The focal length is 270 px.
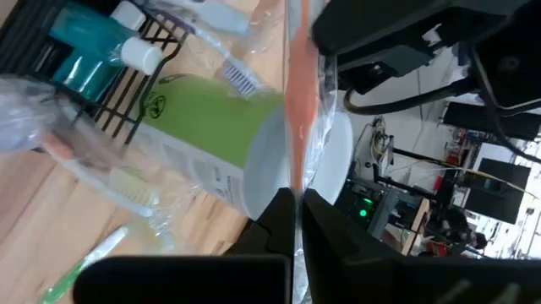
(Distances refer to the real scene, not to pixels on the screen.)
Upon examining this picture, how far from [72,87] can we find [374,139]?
3652 millimetres

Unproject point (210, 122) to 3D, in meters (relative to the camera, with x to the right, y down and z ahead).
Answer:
(-0.047, -0.024, 0.213)

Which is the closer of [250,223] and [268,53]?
[268,53]

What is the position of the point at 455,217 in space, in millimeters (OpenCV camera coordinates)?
(2085, 729, 3059)

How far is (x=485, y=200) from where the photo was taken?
9.985 feet

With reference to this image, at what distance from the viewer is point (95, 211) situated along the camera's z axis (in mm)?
296

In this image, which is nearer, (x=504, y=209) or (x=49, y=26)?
(x=49, y=26)

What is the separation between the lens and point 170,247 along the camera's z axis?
0.39 meters

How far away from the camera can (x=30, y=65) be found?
212mm

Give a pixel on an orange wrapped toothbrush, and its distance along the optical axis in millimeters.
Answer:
[297, 110], 97 millimeters

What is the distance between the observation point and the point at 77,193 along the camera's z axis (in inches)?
10.90

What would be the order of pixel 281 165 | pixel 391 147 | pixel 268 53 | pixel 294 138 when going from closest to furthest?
pixel 294 138, pixel 281 165, pixel 268 53, pixel 391 147

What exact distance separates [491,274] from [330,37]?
77mm

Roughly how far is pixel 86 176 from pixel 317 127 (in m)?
0.12

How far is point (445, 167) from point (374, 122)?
105.8cm

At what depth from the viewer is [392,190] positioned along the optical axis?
3.24m

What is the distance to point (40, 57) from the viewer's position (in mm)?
215

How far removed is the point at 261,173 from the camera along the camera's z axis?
17.7 cm
